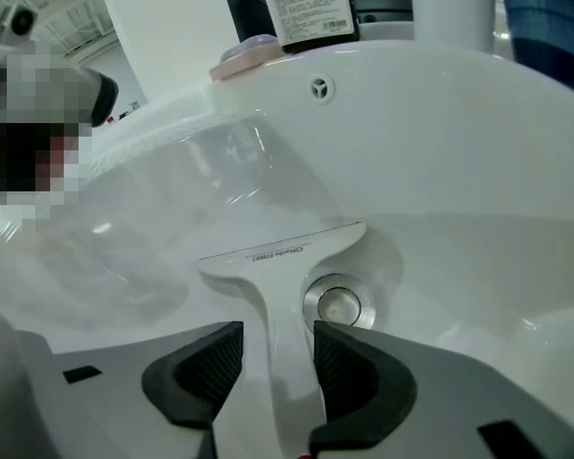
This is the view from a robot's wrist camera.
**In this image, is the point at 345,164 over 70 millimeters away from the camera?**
Yes.

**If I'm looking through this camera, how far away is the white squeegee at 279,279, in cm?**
Approximately 11.5 centimeters.

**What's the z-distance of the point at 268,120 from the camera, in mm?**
181 millimeters or so.

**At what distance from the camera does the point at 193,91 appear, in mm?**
Close to 250 millimeters.

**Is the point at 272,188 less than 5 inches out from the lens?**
No.

